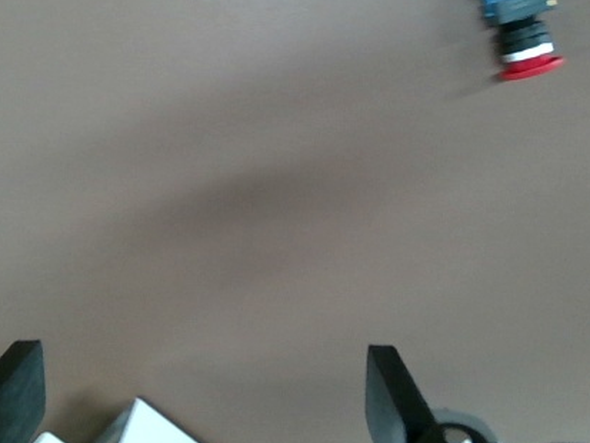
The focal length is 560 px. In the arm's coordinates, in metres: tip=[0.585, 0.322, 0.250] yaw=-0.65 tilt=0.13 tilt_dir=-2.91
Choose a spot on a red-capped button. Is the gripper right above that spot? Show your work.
Red-capped button: at (516, 27)
Spot straight below the gripper: (256, 165)
Error right in the image ≈ 0.171 m
Error up in the image ≈ 0.099 m
Image right, in the arm's axes = (cos(yaw), sin(yaw)) = (cos(-0.65), sin(-0.65)) = (0.796, -0.605)
Image up, in the arm's axes = (-sin(yaw), cos(yaw)) = (0.605, 0.796)
Move = error right × image right + error up × image up = 0.171 × (0.796, -0.605) + 0.099 × (0.605, 0.796) = (0.196, -0.025) m
Goal = tip + move = (0.585, 0.322) + (0.196, -0.025) = (0.781, 0.297) m
Length of the move = √(0.196² + (-0.025)²) = 0.198 m
Lined up (within 0.02 m)? 0.198 ≥ 0.02, so no
